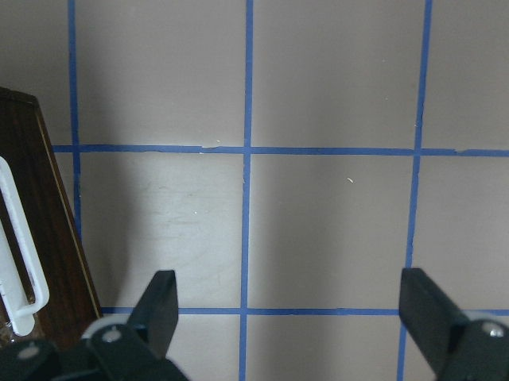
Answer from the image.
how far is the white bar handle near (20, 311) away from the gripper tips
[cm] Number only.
32.3
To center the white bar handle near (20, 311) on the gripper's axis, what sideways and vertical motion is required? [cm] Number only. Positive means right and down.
[-24.7, 11.8]
